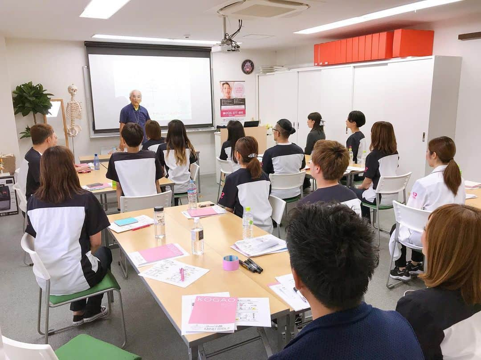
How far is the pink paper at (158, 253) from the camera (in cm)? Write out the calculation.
Opposite edges: (142, 257), (181, 248)
Real size ≈ 25.0 cm
Apparent size = √((181 − 142)² + (257 − 248)²) = 40 px
Focal length ≈ 370 px
Distance = focal length × real size / apparent size = 370 × 25.0 / 40 = 231.2 cm
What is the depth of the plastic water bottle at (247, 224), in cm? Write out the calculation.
Opposite edges: (248, 206), (248, 238)
Real size ≈ 22.1 cm
Apparent size = 238 − 206 = 32 px
Distance = focal length × real size / apparent size = 370 × 22.1 / 32 = 255.5 cm
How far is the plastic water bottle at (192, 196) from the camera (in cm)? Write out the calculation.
Opposite edges: (191, 179), (192, 209)
Real size ≈ 26.7 cm
Apparent size = √((192 − 191)² + (209 − 179)²) = 30 px
Distance = focal length × real size / apparent size = 370 × 26.7 / 30 = 329.3 cm
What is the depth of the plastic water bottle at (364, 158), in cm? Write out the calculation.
Opposite edges: (365, 150), (361, 167)
Real size ≈ 24.7 cm
Apparent size = √((365 − 361)² + (167 − 150)²) = 17 px
Distance = focal length × real size / apparent size = 370 × 24.7 / 17 = 537.6 cm
